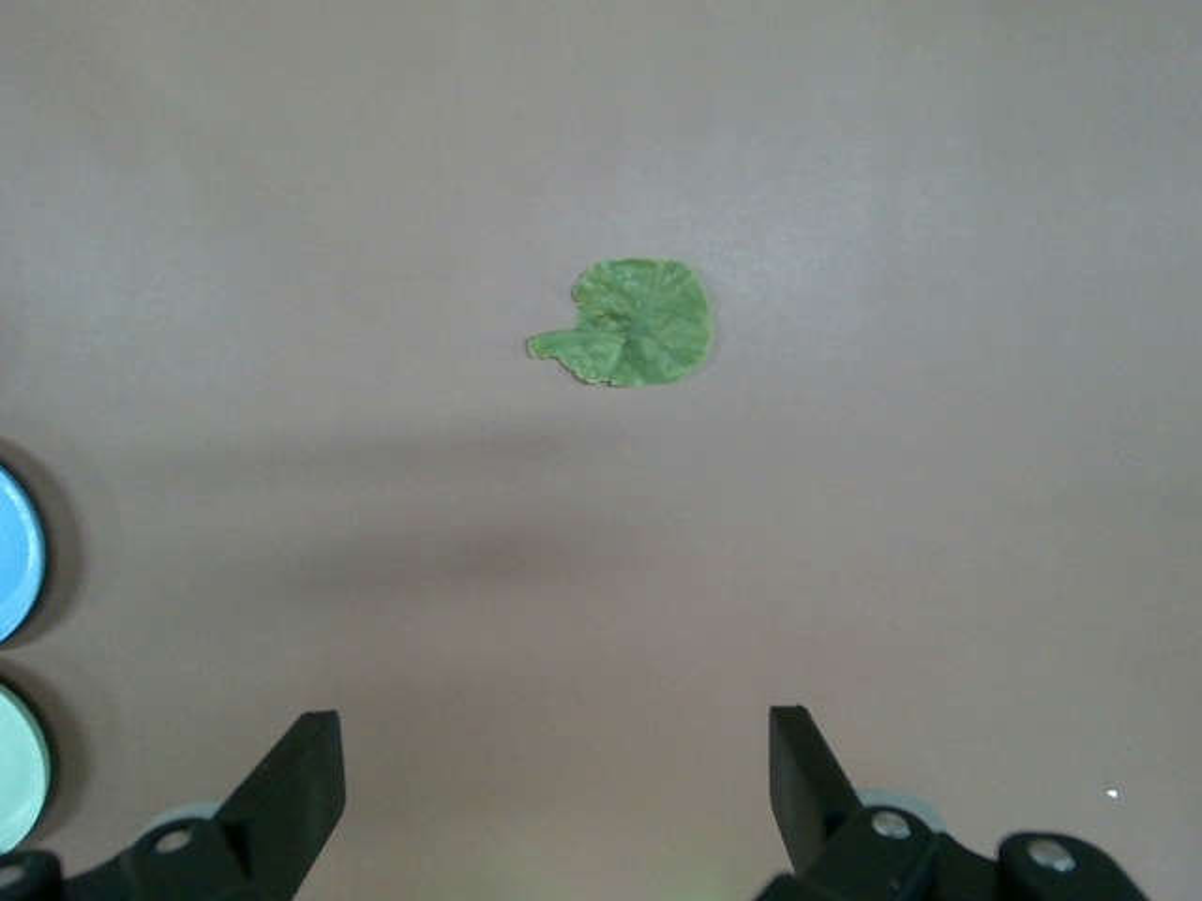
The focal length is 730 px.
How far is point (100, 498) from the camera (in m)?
0.614
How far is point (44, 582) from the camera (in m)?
0.626
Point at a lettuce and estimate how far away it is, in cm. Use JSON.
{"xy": [639, 323], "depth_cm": 58.6}
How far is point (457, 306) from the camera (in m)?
0.586
